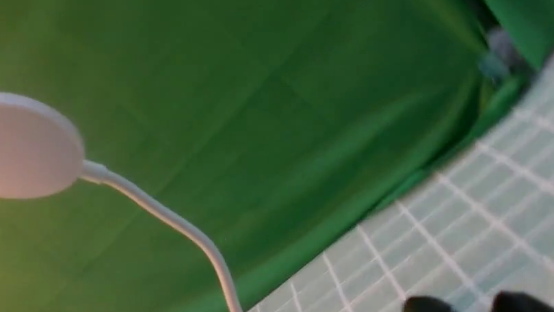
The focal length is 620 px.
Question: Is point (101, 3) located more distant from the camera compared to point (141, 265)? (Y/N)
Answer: N

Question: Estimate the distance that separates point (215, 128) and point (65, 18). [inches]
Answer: 7.3 inches

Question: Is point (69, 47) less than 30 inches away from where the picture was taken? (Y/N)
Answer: Y

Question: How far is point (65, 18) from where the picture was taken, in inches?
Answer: 23.1 inches

